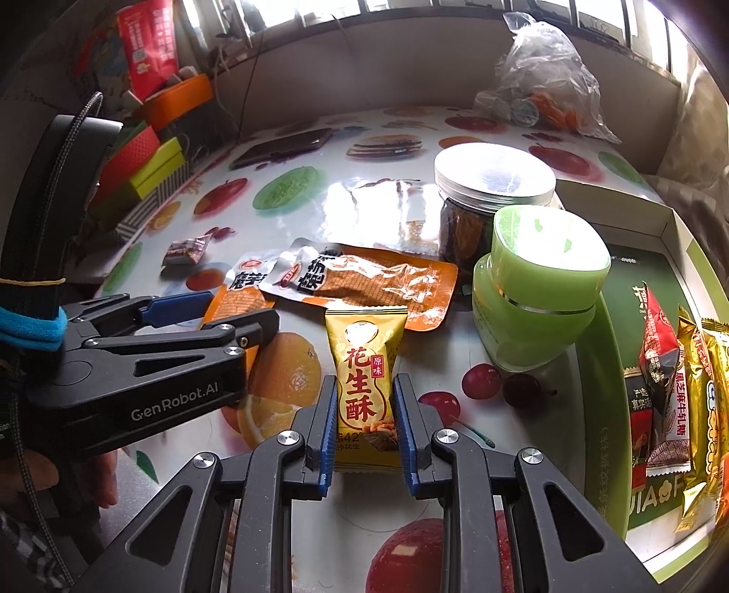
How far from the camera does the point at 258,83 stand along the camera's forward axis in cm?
43.9

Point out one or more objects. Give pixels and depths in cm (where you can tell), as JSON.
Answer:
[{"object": "green jar", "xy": [538, 283], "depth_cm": 7.9}, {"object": "green box", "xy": [638, 411]}, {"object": "yellow peanut-crisp packet", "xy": [367, 383], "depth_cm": 10.8}, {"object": "silver lid", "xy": [492, 201], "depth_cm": 11.3}]

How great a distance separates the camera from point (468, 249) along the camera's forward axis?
0.153m

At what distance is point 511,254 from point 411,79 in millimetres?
534

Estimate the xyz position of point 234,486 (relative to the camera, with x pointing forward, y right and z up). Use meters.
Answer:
(0.060, -0.035, -0.048)

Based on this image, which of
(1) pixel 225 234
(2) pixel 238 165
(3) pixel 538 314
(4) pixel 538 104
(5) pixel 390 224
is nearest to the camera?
(3) pixel 538 314

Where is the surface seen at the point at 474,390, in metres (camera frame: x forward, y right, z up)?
(0.119, 0.051, -0.037)

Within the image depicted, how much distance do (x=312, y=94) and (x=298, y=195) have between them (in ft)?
1.300

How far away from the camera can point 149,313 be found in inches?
5.29

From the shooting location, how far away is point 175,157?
1.352 ft

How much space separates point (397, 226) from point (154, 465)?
0.781 ft

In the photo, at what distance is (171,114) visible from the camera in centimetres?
37.1

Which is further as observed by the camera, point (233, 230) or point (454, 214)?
point (233, 230)

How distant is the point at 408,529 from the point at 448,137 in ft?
1.255

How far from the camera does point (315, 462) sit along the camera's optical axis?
70mm

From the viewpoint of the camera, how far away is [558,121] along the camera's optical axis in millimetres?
281

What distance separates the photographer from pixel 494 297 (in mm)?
101

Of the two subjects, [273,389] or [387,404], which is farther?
[273,389]
